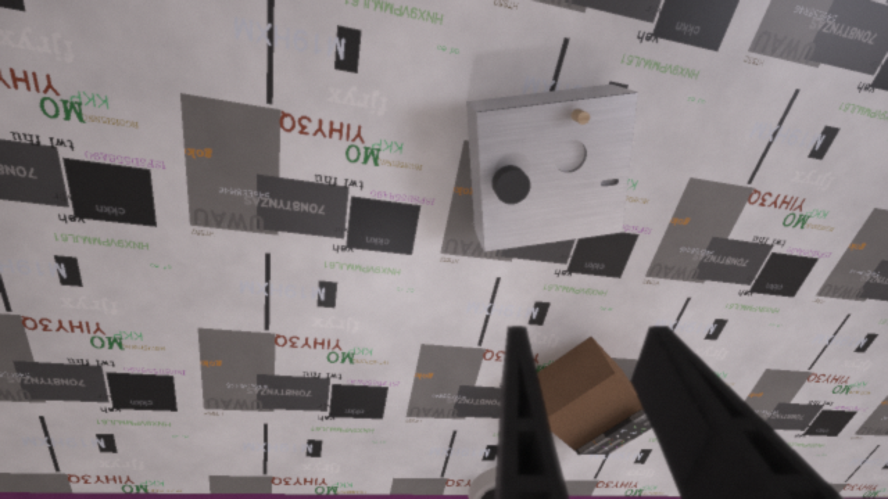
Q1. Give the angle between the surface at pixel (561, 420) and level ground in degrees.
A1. 0

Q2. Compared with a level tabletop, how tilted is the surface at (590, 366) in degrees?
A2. 90

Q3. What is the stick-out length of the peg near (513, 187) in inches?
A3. 0.5

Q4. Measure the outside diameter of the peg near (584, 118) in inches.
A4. 0.3

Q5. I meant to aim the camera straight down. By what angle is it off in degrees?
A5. 29

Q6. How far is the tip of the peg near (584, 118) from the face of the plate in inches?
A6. 0.5

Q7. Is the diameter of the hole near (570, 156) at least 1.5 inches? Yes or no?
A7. no

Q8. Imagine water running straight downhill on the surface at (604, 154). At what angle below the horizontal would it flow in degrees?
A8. 0

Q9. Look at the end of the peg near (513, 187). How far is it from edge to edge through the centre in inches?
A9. 1.0

